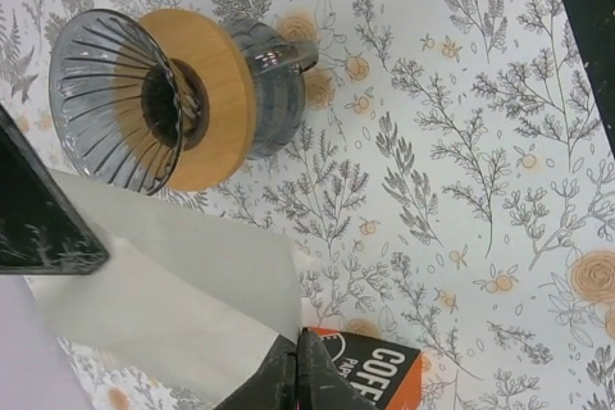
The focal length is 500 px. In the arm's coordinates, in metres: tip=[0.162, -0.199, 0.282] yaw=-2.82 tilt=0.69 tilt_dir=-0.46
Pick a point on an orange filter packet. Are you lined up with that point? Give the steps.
Orange filter packet: at (381, 381)
Going straight down, the gripper lands at: (488, 177)
Error right in the picture ~ -0.047 m
Error up in the picture ~ -0.152 m
Picture right, in the arm's axes = (cos(yaw), sin(yaw)) = (cos(-2.82), sin(-2.82)) = (-0.949, -0.316)
Picture up, in the arm's axes = (-sin(yaw), cos(yaw)) = (0.316, -0.949)
Move = error right * picture right + error up * picture up = -0.047 * (-0.949, -0.316) + (-0.152) * (0.316, -0.949) = (-0.003, 0.159) m
Target = tip + move = (0.162, -0.199) + (-0.003, 0.159) = (0.159, -0.040) m
Length of the move = sqrt((-0.003)**2 + 0.159**2) = 0.159 m
Lined up (within 0.02 m)? 0.159 >= 0.02, so no
